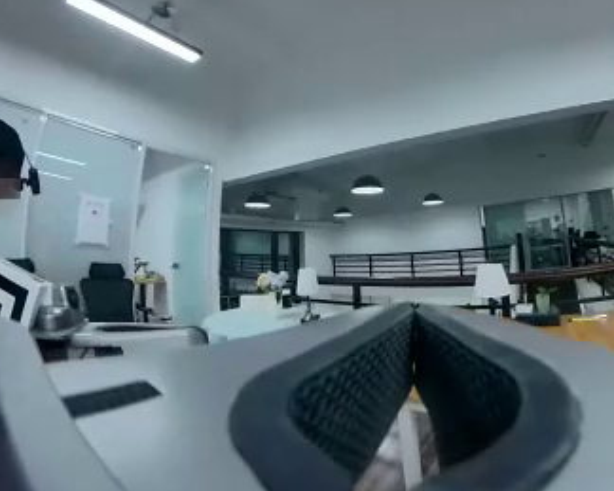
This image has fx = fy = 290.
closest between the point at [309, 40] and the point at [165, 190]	point at [309, 40]
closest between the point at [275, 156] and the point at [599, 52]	point at [599, 52]
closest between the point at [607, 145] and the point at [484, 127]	point at [484, 127]
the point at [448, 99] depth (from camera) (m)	1.93
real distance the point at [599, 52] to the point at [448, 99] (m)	1.33
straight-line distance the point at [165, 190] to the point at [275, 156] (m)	2.55
